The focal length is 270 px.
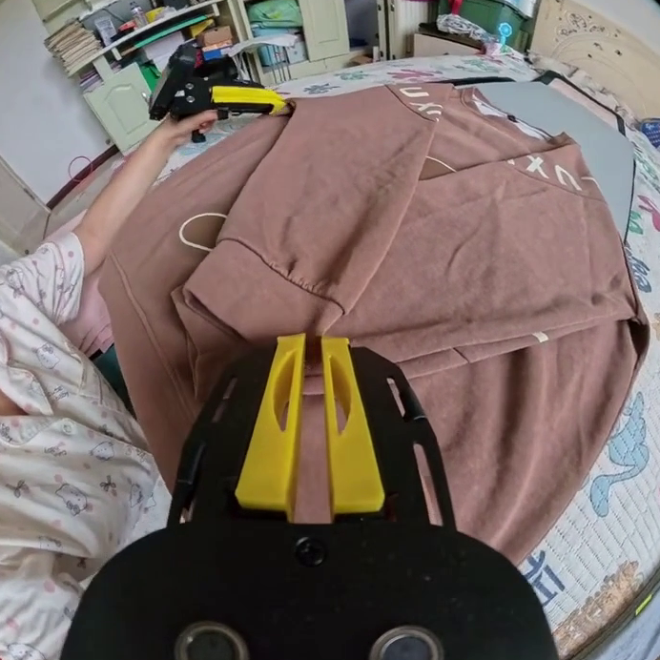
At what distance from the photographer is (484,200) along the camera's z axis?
0.333 meters

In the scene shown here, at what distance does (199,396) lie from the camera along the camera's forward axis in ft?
0.812

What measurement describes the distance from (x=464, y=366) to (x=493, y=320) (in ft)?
0.193

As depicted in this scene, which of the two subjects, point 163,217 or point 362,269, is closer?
point 362,269

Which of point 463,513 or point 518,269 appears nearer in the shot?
point 463,513

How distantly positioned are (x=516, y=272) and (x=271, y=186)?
358mm

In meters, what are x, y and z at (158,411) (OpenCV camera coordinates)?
(-0.196, 0.091, 0.261)

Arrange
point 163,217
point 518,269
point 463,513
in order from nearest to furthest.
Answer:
point 463,513
point 518,269
point 163,217

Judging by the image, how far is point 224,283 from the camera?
11.22 inches

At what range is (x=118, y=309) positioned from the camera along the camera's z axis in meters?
0.338

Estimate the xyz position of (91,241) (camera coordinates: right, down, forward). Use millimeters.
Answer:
(-569, -225, 477)

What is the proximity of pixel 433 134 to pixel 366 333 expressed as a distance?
45.4 centimetres

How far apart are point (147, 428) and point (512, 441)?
0.389 metres

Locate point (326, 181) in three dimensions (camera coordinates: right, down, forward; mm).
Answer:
(-3, -222, 373)

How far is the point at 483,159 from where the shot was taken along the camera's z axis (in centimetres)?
38.7

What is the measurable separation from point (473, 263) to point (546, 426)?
0.196 meters

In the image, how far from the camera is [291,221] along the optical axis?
337mm

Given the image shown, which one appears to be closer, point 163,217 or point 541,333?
point 541,333

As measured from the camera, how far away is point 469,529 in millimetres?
182

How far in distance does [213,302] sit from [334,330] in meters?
0.134

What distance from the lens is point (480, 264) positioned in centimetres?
28.9

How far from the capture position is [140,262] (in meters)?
0.364

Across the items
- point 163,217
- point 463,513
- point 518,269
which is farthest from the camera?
point 163,217
